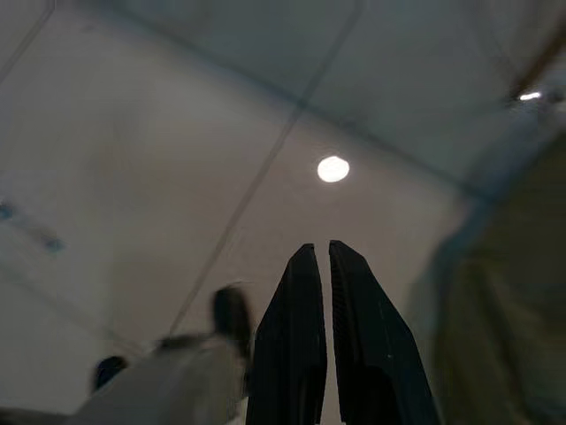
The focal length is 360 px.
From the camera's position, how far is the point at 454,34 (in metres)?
0.87

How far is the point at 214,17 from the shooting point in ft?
2.90

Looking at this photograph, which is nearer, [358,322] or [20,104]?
[358,322]

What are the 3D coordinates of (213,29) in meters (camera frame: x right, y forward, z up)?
(-0.170, 0.879, 0.436)

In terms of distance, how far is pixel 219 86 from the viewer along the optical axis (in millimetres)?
850

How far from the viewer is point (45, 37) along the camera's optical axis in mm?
893

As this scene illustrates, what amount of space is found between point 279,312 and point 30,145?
3.225 feet

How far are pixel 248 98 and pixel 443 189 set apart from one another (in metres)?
0.49

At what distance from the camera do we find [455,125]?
0.85 meters

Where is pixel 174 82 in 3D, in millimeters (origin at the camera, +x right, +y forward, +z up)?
(-261, 868, 303)

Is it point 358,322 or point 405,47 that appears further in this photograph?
point 405,47

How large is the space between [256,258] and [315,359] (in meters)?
0.65

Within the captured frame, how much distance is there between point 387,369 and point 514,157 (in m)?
0.95

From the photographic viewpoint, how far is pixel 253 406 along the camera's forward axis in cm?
6.3

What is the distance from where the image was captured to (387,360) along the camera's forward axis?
0.07m

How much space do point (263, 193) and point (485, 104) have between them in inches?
22.86

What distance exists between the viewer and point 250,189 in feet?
2.47

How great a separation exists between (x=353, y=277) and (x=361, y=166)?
0.72 meters

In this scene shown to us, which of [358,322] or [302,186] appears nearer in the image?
[358,322]

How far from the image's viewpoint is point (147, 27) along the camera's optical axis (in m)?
0.88

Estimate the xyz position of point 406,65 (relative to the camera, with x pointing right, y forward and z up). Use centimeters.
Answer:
(29.5, 86.1, 34.0)
